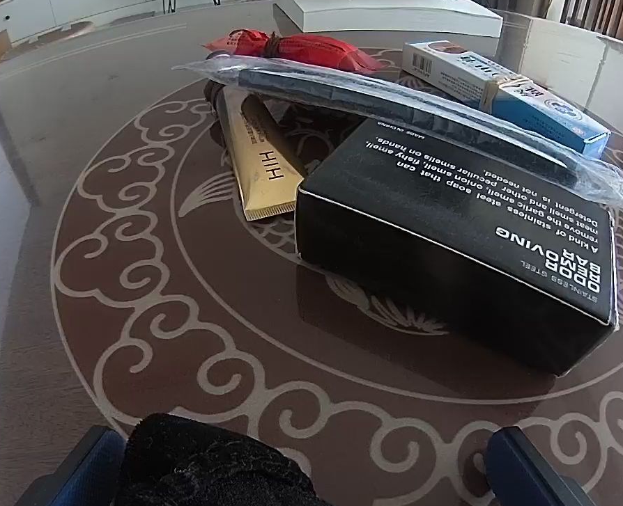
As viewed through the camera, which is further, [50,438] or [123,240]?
[123,240]

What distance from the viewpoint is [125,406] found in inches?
4.66

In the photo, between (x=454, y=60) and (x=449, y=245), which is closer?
(x=449, y=245)

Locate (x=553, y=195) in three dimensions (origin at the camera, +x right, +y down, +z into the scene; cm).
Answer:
(8.8, -2.3, 13.8)

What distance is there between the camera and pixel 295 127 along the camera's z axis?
0.225 metres

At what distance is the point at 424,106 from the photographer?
16.0cm

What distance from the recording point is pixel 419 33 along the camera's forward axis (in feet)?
1.189

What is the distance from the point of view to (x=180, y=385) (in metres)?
0.124

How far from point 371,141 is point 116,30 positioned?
40.0 cm

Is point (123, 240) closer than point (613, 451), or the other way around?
point (613, 451)

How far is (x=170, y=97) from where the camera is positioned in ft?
0.849

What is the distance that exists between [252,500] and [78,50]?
0.455 metres

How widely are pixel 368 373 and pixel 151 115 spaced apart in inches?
7.99

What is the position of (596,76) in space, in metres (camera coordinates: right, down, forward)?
(0.295, -0.196, 0.349)

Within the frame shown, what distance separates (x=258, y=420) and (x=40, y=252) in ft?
0.414

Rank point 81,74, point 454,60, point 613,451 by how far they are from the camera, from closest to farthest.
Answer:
point 613,451 < point 454,60 < point 81,74

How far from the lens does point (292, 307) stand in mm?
146

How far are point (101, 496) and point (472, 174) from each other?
15.1cm

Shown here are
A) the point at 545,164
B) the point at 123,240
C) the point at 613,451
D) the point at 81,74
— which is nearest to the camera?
the point at 613,451

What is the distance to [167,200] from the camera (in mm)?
185

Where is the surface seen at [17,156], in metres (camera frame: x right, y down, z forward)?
(-0.186, -0.069, 0.224)

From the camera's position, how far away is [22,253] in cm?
16.5

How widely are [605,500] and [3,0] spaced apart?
3.335 m
